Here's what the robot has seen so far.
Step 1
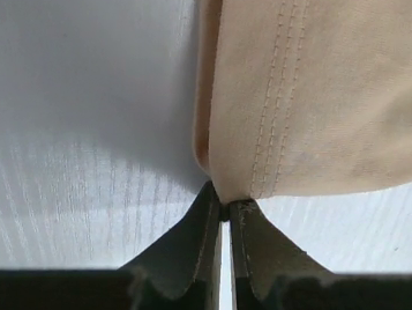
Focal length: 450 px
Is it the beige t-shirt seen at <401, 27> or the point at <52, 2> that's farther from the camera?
beige t-shirt seen at <401, 27>

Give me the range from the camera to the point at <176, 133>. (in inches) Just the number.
5.2

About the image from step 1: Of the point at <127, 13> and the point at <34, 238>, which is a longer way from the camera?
point at <34, 238>

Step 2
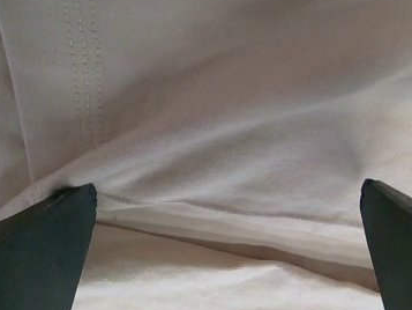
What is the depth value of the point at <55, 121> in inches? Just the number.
5.3

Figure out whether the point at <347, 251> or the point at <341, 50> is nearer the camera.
point at <341, 50>

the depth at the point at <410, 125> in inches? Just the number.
5.8

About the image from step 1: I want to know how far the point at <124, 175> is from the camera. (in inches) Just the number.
5.4

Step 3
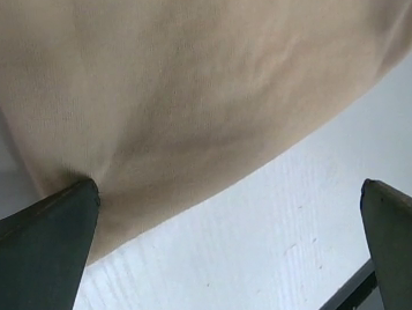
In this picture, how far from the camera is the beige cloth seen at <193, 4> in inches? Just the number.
6.0

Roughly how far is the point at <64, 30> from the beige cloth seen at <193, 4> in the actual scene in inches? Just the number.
1.8

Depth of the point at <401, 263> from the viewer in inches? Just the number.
4.4

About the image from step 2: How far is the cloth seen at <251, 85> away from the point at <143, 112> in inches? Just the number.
1.3

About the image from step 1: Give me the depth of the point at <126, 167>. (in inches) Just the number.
5.3

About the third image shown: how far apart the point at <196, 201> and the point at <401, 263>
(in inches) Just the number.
3.6

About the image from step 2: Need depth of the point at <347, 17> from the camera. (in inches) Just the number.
4.7

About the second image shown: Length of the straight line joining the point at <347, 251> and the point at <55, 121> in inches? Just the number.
4.7

